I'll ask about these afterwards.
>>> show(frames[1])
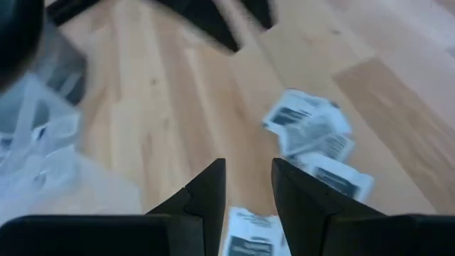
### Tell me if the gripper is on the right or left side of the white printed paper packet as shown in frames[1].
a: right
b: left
b

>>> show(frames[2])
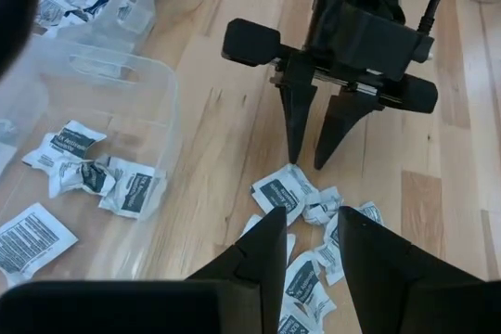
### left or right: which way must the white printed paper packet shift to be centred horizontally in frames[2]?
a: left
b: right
b

